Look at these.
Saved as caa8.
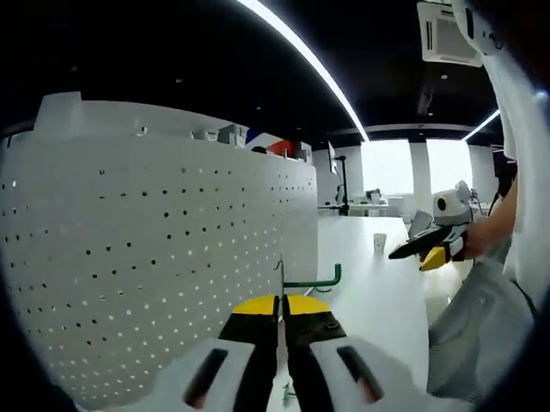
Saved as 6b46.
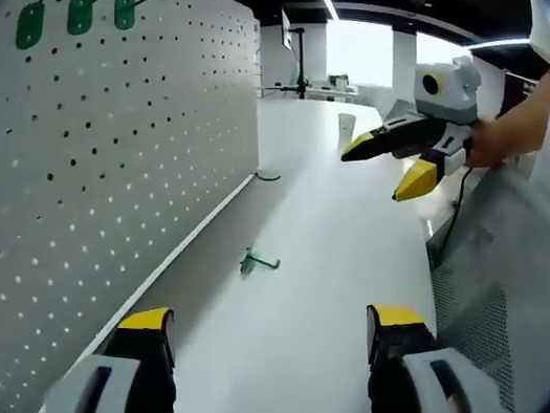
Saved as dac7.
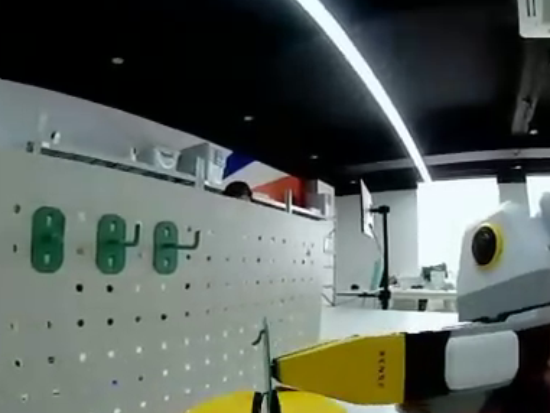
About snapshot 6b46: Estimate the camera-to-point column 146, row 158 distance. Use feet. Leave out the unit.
0.7
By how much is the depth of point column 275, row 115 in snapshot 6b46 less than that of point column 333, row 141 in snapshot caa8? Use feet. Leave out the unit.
13.5
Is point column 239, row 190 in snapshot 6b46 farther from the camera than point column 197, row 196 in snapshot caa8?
yes
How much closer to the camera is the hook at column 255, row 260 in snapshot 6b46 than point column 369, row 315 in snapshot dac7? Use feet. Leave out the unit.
4.5
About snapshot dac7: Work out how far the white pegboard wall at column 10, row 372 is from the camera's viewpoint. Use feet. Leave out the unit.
0.4
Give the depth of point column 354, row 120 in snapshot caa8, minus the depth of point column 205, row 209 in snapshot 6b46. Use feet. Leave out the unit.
9.9
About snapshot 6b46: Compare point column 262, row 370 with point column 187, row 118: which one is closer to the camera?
point column 262, row 370
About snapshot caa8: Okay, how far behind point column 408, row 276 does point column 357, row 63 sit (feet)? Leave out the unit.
4.6
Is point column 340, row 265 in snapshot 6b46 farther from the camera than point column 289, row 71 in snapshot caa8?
no
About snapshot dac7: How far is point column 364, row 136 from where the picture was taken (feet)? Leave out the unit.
13.4
